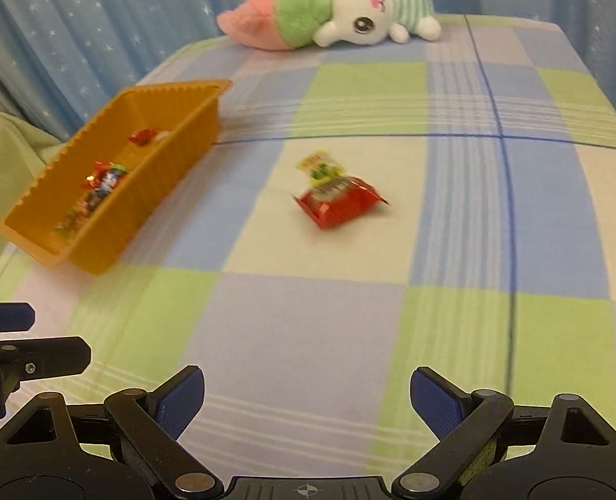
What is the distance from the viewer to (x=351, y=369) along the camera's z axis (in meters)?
0.23

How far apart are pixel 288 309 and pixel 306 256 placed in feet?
0.15

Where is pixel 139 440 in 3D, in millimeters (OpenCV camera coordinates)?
(-34, 38, 65)

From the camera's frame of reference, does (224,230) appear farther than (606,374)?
Yes

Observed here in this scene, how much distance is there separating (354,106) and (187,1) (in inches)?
24.93

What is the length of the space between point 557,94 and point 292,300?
382mm

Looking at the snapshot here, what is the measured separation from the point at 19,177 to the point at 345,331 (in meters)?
1.40

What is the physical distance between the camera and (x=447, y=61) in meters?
0.44

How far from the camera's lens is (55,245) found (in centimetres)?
39.9

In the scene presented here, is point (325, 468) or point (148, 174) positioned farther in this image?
point (148, 174)

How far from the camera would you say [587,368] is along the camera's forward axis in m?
0.18

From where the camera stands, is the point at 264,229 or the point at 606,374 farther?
the point at 264,229

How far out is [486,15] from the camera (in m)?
0.58

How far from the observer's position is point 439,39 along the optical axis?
49.1 centimetres

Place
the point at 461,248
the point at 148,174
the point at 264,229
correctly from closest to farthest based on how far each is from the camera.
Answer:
1. the point at 461,248
2. the point at 264,229
3. the point at 148,174

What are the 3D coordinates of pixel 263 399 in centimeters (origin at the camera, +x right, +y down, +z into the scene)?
(-2.8, 9.3, 22.6)

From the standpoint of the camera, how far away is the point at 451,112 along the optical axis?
36.2 centimetres

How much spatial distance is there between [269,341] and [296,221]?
0.11 meters

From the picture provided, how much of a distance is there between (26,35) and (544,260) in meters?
1.42

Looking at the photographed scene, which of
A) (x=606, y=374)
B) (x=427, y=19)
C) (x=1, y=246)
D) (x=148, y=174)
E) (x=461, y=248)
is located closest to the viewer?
(x=606, y=374)

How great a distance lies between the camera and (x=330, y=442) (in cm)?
19.8

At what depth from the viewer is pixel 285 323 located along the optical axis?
0.844 feet

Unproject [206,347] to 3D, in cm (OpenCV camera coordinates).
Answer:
(-7.3, 6.9, 26.1)
